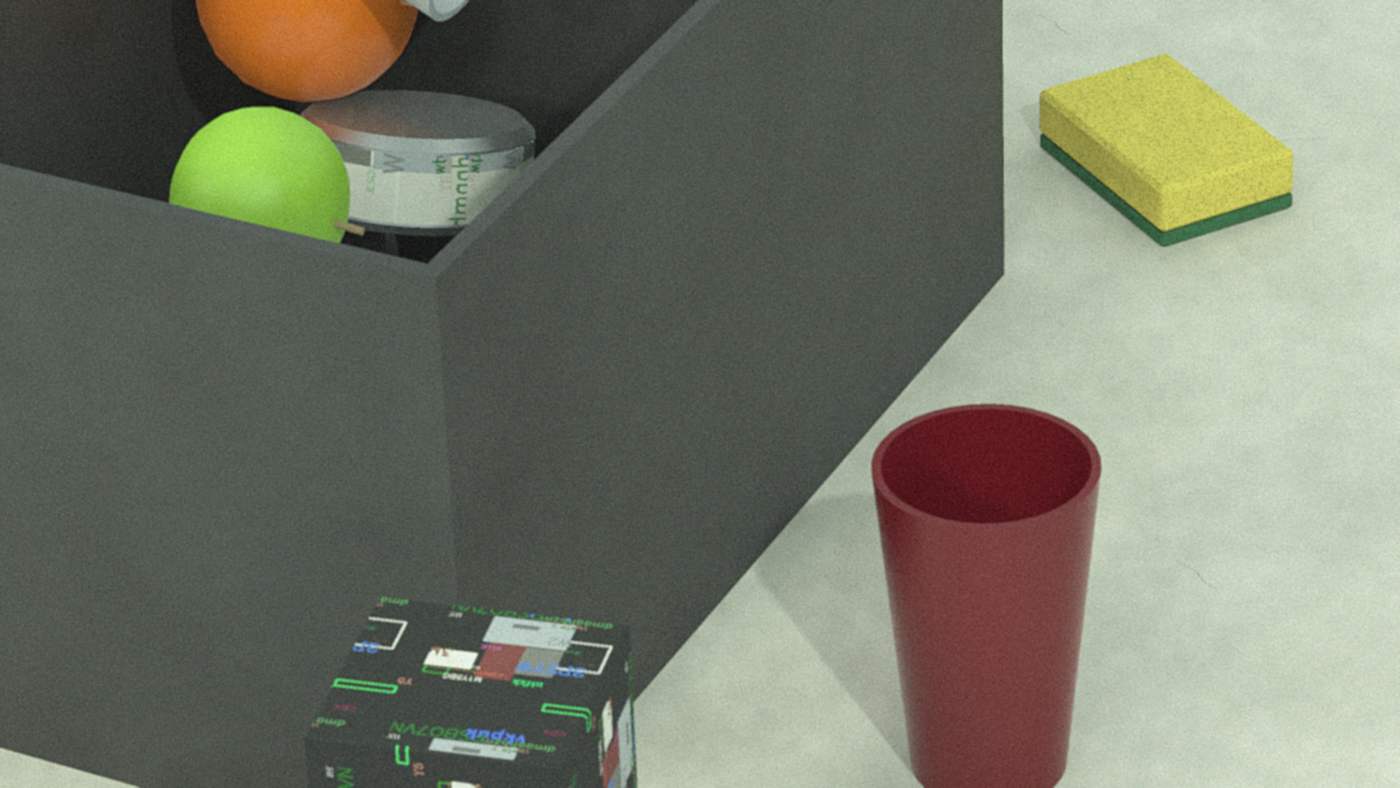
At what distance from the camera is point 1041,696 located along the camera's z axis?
1.777 m

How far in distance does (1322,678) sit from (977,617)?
156 mm

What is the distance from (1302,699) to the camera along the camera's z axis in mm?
1843

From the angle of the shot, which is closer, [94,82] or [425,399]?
[425,399]

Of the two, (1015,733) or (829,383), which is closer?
(1015,733)

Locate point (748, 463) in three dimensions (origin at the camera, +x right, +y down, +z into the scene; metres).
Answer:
(0.016, 0.023, 1.897)

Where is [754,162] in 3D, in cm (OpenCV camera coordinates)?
(1.8, -7.5, 184.8)

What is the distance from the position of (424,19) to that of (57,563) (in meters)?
0.404

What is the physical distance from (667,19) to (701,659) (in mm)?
304

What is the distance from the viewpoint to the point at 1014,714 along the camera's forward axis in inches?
69.95

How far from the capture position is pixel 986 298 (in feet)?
6.759

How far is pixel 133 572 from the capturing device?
177.7 centimetres

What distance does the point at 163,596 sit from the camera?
177.6 cm

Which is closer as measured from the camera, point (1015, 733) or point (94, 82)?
point (1015, 733)

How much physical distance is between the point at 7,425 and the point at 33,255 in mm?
68

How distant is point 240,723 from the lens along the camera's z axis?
1.788 meters

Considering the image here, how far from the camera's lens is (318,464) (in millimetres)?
1717
